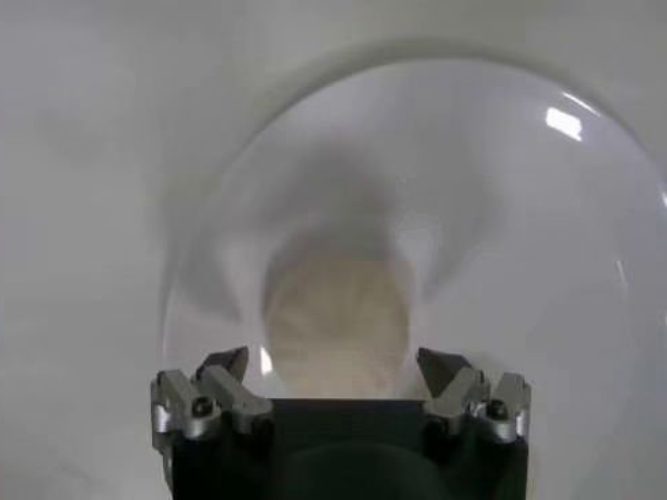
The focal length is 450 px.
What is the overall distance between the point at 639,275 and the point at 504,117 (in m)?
0.133

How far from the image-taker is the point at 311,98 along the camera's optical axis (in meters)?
0.237

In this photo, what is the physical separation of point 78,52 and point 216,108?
0.083m

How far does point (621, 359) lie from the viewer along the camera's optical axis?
0.288 metres

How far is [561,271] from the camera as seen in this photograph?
0.924 ft

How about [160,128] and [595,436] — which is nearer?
[160,128]

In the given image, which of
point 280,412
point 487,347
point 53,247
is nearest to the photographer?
point 280,412

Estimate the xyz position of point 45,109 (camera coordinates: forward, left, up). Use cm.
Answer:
(24.2, 16.2, 7.9)

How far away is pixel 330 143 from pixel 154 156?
0.102 meters

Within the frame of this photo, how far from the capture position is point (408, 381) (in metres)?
0.272

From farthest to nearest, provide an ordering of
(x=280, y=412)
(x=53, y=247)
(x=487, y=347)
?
(x=487, y=347), (x=53, y=247), (x=280, y=412)

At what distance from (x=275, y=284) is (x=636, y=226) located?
0.223 metres

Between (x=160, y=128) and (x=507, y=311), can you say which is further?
(x=507, y=311)

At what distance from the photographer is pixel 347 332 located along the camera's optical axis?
0.872ft

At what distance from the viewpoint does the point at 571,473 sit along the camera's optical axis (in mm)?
285

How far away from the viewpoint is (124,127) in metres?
0.248

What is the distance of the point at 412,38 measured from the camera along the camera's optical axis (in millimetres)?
271

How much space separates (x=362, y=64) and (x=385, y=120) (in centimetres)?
4.4

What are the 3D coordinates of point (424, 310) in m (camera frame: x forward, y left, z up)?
(0.270, -0.054, -0.036)

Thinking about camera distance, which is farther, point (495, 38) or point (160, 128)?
point (495, 38)

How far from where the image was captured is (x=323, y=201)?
0.255 meters

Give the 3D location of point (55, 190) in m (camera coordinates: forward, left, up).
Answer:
(0.243, 0.157, 0.033)

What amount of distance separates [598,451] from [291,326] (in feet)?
0.698
